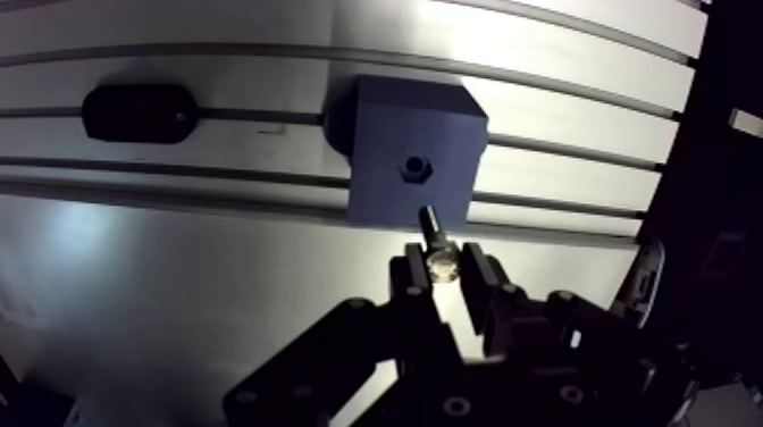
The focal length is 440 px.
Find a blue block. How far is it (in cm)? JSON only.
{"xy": [411, 153], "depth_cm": 24.8}
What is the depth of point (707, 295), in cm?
169.8
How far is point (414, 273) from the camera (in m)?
0.15
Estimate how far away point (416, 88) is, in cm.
27.2
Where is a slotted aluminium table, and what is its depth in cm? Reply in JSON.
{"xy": [227, 284], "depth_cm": 38.0}
